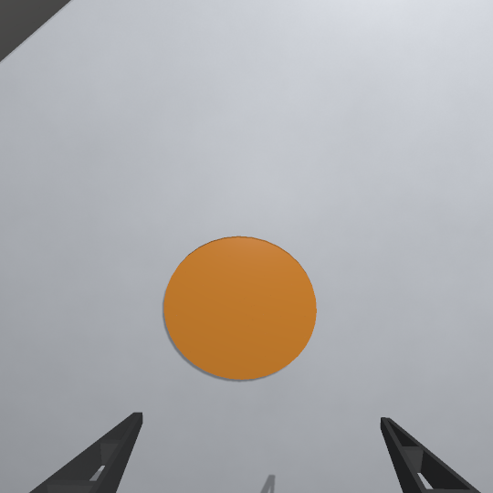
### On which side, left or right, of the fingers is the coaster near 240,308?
My answer: left.

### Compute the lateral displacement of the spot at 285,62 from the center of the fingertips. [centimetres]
That's 1.3 cm to the right.

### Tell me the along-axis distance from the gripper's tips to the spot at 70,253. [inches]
Around 4.0 in forward.

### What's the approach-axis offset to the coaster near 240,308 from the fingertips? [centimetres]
10.0 cm.

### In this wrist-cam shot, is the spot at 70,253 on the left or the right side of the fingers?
Going by the photo, left.

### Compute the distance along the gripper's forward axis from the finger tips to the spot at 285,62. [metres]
0.099 m from the fingertips.

